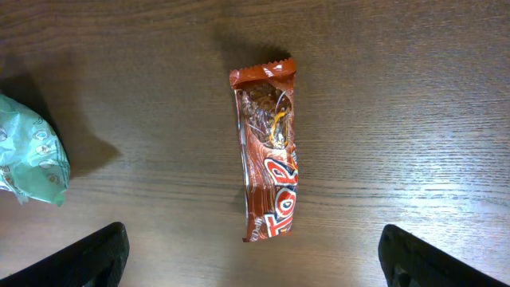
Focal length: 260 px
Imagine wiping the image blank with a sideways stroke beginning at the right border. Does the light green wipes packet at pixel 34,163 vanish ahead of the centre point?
No

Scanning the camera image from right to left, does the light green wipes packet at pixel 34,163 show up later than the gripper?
Yes

